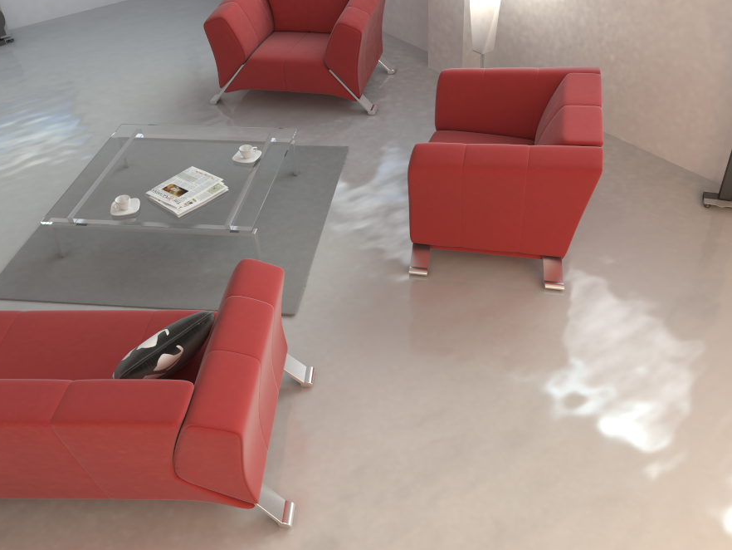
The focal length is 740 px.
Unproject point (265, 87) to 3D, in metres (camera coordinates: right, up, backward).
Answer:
(-0.73, 1.36, -5.38)

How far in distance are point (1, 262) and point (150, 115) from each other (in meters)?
1.79

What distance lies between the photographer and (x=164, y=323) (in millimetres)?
3144

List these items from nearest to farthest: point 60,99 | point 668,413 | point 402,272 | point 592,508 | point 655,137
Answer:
point 592,508 < point 668,413 < point 402,272 < point 655,137 < point 60,99

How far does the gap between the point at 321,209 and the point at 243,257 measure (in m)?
0.61

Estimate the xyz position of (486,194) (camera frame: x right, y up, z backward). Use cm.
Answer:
(60, 39, -361)

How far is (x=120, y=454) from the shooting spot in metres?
2.45

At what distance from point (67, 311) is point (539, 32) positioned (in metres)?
3.65

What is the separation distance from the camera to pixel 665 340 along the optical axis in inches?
136

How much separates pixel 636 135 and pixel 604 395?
2273 mm

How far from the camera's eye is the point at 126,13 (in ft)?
23.8

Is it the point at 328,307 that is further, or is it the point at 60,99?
the point at 60,99

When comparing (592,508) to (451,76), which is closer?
(592,508)

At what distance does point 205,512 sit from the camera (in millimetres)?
2883

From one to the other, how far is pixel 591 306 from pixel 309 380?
4.80ft

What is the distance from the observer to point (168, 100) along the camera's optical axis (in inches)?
225

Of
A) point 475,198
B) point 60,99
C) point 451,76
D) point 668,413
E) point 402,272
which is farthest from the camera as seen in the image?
point 60,99

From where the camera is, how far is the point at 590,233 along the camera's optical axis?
163 inches

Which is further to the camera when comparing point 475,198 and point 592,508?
point 475,198

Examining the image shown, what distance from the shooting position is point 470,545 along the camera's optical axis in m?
2.71

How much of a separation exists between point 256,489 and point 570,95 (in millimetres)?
2568

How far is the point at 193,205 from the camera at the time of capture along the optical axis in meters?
3.98

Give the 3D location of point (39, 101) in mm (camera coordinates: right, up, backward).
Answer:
(-2539, 1347, -5796)
